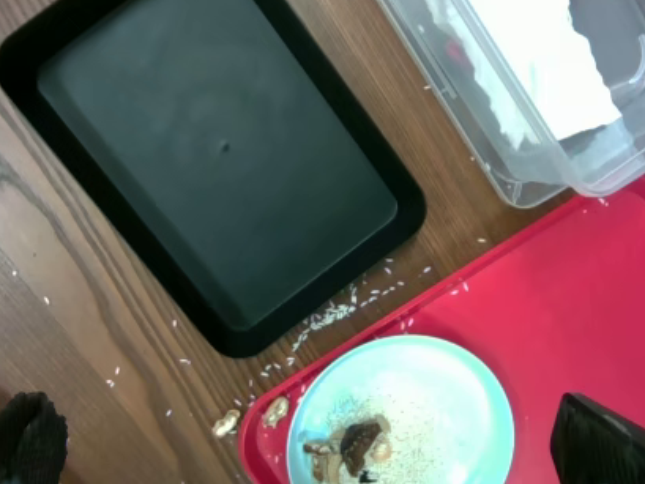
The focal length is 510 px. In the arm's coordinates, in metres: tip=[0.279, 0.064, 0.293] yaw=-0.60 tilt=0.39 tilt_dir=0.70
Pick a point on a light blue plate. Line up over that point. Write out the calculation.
Light blue plate: pixel (428, 363)
Spot straight below the gripper: (264, 250)
Gap right in the image: about 0.133 m
Gap up in the image: about -0.093 m
Image right, in the arm's axes = (cos(yaw), sin(yaw)) = (cos(-0.60), sin(-0.60)) = (0.825, -0.565)
Image up, in the arm's axes = (-sin(yaw), cos(yaw)) = (0.565, 0.825)
Move = gap right * image right + gap up * image up = 0.133 * (0.825, -0.565) + (-0.093) * (0.565, 0.825) = (0.057, -0.152) m
Target = tip + move = (0.279, 0.064) + (0.057, -0.152) = (0.336, -0.088) m
Distance to move = sqrt(0.057^2 + (-0.152)^2) = 0.162 m
Lined up before the move (within 0.02 m)? 0.162 >= 0.02, so no
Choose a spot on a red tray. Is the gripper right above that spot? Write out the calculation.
Red tray: pixel (589, 311)
Spot straight below the gripper: (264, 250)
Gap right in the image: about 0.276 m
Gap up in the image: about -0.054 m
Image right, in the arm's axes = (cos(yaw), sin(yaw)) = (cos(-0.60), sin(-0.60)) = (0.825, -0.565)
Image up, in the arm's axes = (-sin(yaw), cos(yaw)) = (0.565, 0.825)
Move = gap right * image right + gap up * image up = 0.276 * (0.825, -0.565) + (-0.054) * (0.565, 0.825) = (0.197, -0.200) m
Target = tip + move = (0.279, 0.064) + (0.197, -0.200) = (0.476, -0.136) m
Distance to move = sqrt(0.197^2 + (-0.200)^2) = 0.281 m
Lined up (within 0.02 m)? 0.281 >= 0.02, so no
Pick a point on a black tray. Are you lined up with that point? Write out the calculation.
Black tray: pixel (175, 87)
Spot straight below the gripper: (264, 250)
Gap right in the image: about -0.067 m
Gap up in the image: about 0.125 m
Image right, in the arm's axes = (cos(yaw), sin(yaw)) = (cos(-0.60), sin(-0.60)) = (0.825, -0.565)
Image up, in the arm's axes = (-sin(yaw), cos(yaw)) = (0.565, 0.825)
Move = gap right * image right + gap up * image up = -0.067 * (0.825, -0.565) + 0.125 * (0.565, 0.825) = (0.015, 0.141) m
Target = tip + move = (0.279, 0.064) + (0.015, 0.141) = (0.294, 0.205) m
Distance to move = sqrt(0.015^2 + 0.141^2) = 0.142 m
Lined up (within 0.02 m)? 0.142 >= 0.02, so no
